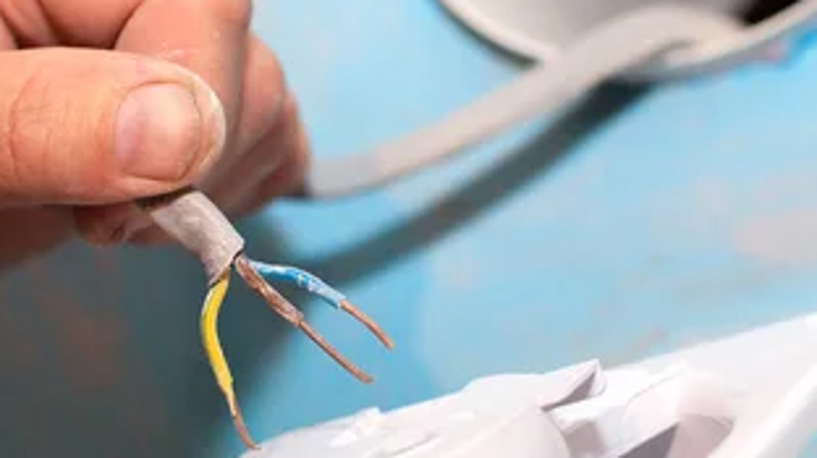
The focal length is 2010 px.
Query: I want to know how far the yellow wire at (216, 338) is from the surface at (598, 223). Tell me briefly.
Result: I'd say 10.9 cm.
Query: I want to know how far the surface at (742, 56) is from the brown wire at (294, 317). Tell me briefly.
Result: I'd say 12.7 cm.
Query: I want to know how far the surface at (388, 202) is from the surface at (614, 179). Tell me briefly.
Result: I'd say 5.1 cm.
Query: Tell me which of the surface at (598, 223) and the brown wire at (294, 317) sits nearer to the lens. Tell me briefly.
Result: The brown wire at (294, 317) sits closer.
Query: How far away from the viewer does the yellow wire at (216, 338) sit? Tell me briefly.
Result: The camera is 34.2 cm from the yellow wire at (216, 338).
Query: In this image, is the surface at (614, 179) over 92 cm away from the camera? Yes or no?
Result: no
